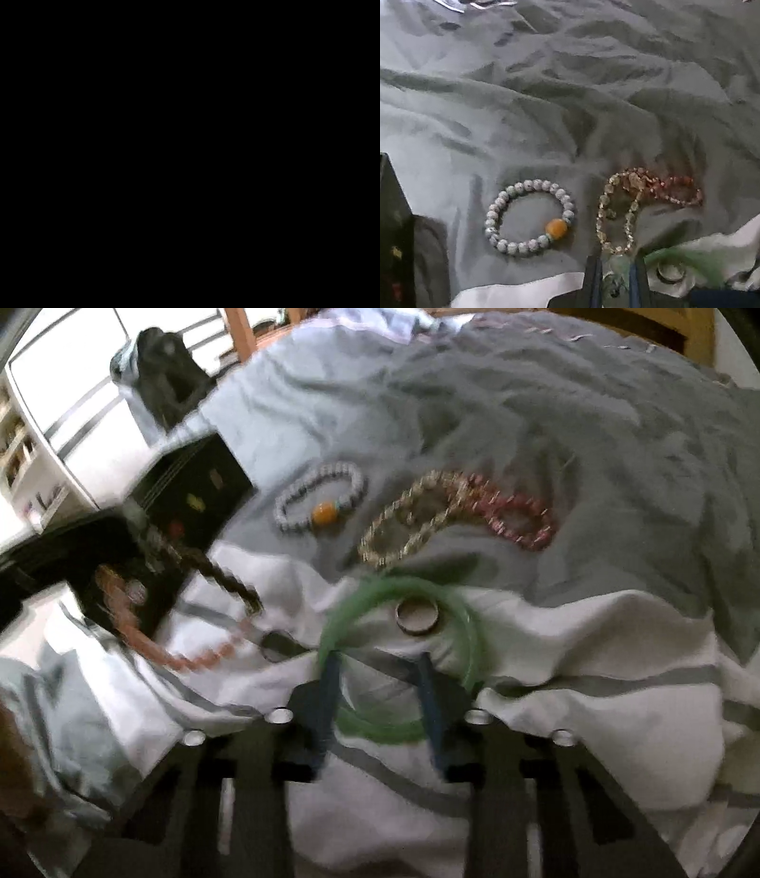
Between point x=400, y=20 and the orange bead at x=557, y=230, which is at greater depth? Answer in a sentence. Between the orange bead at x=557, y=230 and point x=400, y=20, the one that lies farther from the camera is point x=400, y=20.
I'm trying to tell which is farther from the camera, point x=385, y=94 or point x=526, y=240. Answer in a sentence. As for point x=385, y=94 and point x=526, y=240, the farther away is point x=385, y=94.
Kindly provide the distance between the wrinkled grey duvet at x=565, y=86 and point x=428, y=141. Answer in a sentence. The estimated distance from point x=428, y=141 to the wrinkled grey duvet at x=565, y=86 is 0.140 m.
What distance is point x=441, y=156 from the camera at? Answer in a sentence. Measured from the camera, point x=441, y=156 is 0.284 m away.
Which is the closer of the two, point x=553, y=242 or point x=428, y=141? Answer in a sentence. Looking at point x=553, y=242 and point x=428, y=141, the camera sits closer to point x=553, y=242.
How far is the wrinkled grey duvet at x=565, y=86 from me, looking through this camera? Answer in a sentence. The z-distance from the camera to the wrinkled grey duvet at x=565, y=86 is 0.333 m.
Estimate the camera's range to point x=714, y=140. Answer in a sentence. In this image, the depth of point x=714, y=140 is roughly 0.294 m.
